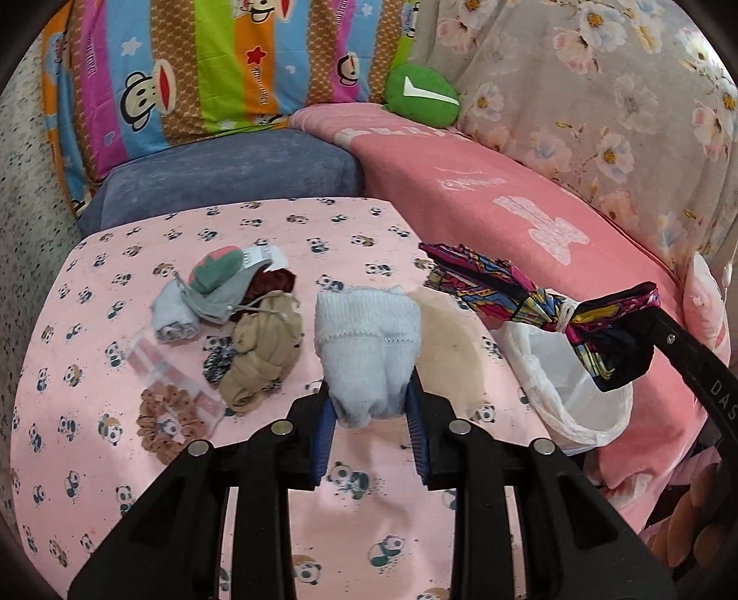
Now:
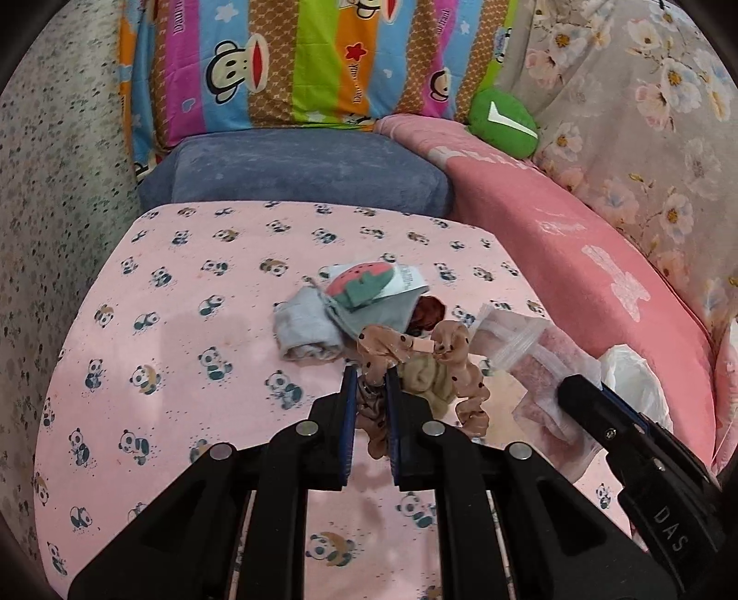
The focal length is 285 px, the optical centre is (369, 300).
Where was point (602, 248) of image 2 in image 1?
[526, 197]
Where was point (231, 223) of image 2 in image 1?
[137, 240]
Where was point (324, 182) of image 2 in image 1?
[225, 185]
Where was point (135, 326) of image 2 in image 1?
[67, 336]
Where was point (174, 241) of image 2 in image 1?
[95, 264]
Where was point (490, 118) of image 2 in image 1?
[405, 93]
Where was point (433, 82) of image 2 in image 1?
[339, 69]
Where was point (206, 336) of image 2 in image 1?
[111, 334]
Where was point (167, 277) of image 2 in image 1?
[89, 294]
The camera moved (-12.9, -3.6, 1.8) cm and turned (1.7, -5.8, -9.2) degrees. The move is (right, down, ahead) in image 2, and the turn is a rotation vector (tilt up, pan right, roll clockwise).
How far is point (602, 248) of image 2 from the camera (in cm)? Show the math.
Same point in image 1: (526, 197)
Lens distortion: too large to triangulate
Estimated depth ≈ 58.6 cm
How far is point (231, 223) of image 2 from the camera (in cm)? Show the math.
Same point in image 1: (137, 240)
Lens distortion: too large to triangulate
Estimated depth ≈ 37.6 cm
